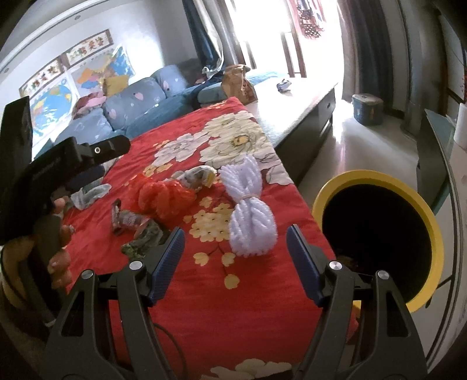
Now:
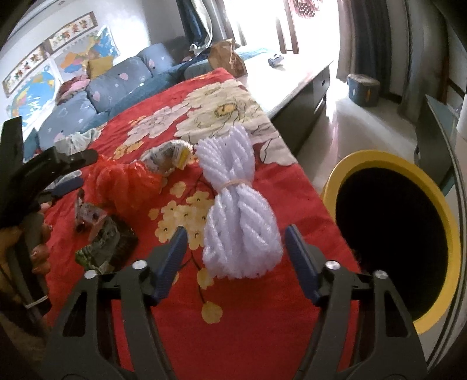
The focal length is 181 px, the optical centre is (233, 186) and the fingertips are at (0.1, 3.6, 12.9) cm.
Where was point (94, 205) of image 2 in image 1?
[133, 212]
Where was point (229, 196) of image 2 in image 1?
[245, 204]
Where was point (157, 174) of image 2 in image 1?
[191, 190]
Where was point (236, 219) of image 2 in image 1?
[250, 218]
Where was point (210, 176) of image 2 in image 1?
[231, 192]
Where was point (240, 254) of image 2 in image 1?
[252, 237]
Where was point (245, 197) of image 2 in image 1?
[256, 204]
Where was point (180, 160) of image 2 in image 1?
[207, 181]
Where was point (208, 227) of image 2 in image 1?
[232, 222]
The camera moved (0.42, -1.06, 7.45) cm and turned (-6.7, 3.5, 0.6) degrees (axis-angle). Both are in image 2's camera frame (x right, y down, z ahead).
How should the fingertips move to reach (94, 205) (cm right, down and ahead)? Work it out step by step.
Match in image 1: (133, 212)
Lens distortion: too large to triangulate
Depth: about 18.7 cm
Right of the camera: about -18.6 cm
Down from the camera: about 2.6 cm
Offset = (right, down, depth) - fingertips = (-18.6, 2.6, 18.7) - (0.1, 3.6, 12.9) = (-18.7, -1.0, 5.8) cm
Would closing now pinch that exact spot? no
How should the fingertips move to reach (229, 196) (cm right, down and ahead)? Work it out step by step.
Match in image 1: (245, 204)
Lens distortion: small
With the camera's turn undone = (245, 204) rotated by (6.7, -3.5, -0.6) degrees = (234, 183)
Disparity in y = 183 - 196 = -13 px
Pixels from centre = 183 - 186 = -3 px
Depth = (focal length * move down - pixels from centre * move ahead) / disparity = (181 * (-1.06) - (-3) * 7.45) / (-13) = (-191.86 - (-22.35)) / (-13) = -169.51 / (-13) = 13.0 cm
Right of the camera = (x - centre x) * depth / focal length = (229 - 233) * 13.0 / 181 = -0.3 cm
Down from the camera = (y - centre y) * depth / focal length = (196 - 186) * 13.0 / 181 = 0.7 cm
Offset = (right, down, depth) - fingertips = (-0.3, 0.7, 13.0) - (0.1, 3.6, 12.9) = (-0.4, -2.9, 0.1) cm
Would closing now pinch that exact spot? no
